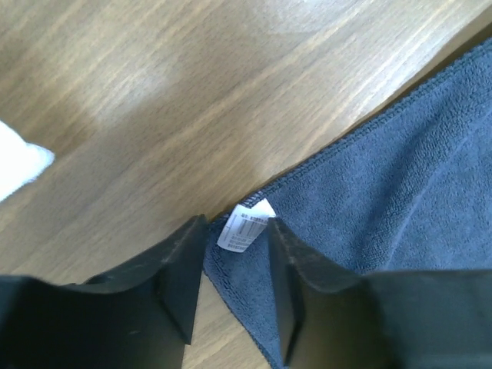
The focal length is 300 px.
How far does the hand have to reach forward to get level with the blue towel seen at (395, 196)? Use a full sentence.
For the fingertips to be even with the blue towel seen at (395, 196), the arm must advance 1.4 cm.

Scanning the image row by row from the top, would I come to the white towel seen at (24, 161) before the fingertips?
Yes.

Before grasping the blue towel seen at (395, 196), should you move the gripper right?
Yes.

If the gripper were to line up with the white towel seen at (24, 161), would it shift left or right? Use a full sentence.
To bring the tool in line with the white towel seen at (24, 161), nudge it left.

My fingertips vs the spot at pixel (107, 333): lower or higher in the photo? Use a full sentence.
In the photo, the fingertips appear higher than the spot at pixel (107, 333).

